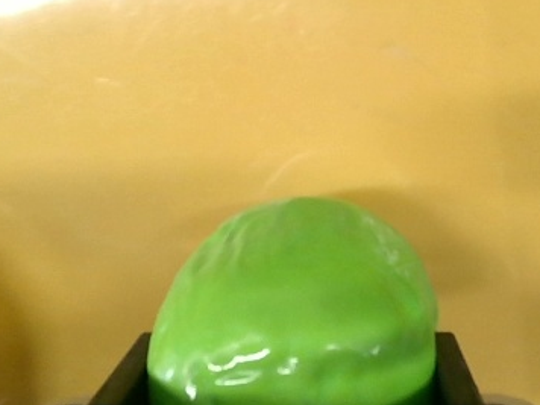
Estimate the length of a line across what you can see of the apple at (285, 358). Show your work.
Physical span ≈ 6.5 cm
Edges: (147, 358), (436, 358)
Apparent span = 436 − 147 = 289 px
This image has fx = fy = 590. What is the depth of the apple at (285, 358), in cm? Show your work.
Distance = focal length × physical span ÷ apparent span = 590 × 6.5 ÷ 289 = 13.3 cm
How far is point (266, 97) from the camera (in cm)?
18.2
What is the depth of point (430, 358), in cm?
13.3
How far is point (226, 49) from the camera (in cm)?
18.1
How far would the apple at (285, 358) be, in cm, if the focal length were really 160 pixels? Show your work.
Distance = focal length × physical span ÷ apparent span = 160 × 6.5 ÷ 289 = 3.6 cm
